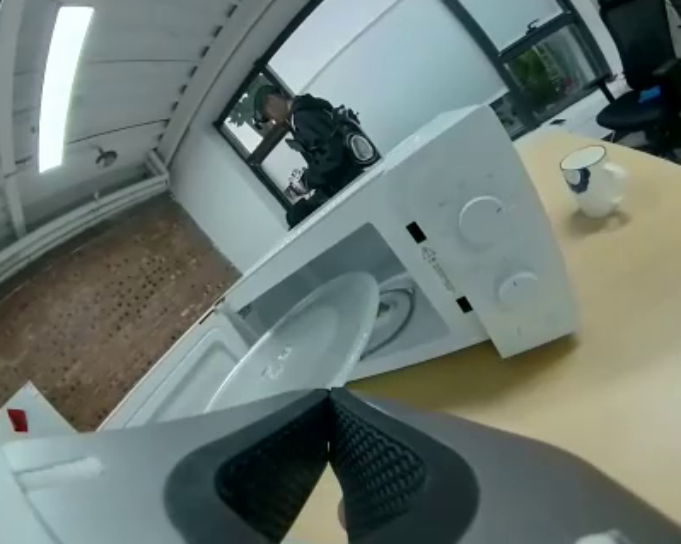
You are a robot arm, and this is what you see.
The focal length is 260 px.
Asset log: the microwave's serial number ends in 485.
1. distance from camera to the point at (118, 251)?
2.477 m from the camera.
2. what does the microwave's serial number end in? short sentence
The microwave's serial number ends in 485.
3. More than 0.85 m between the camera and the point at (401, 74)?
Yes
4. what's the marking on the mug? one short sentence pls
The white mug has a dark blue design on its side.
5. What is the depth value of the point at (477, 198)?
About 0.175 m.
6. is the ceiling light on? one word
Yes
7. How far is the microwave at pixel (478, 248) from me, looking through this camera?
About 0.198 m.
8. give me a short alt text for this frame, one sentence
A wrist-camera view of a gripper in front of an open white microwave on a table, with a person in dark clothing in the background.
